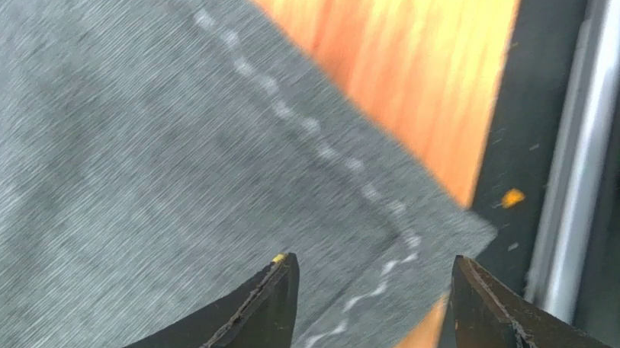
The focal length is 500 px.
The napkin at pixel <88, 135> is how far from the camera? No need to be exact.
Maybe 7 in.

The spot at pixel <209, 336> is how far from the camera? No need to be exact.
Maybe 3 in.

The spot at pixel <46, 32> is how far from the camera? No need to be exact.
Maybe 8 in.

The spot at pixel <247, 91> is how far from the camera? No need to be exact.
Maybe 8 in.

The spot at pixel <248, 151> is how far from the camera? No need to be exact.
Maybe 7 in.

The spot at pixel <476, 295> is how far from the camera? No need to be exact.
Maybe 4 in.

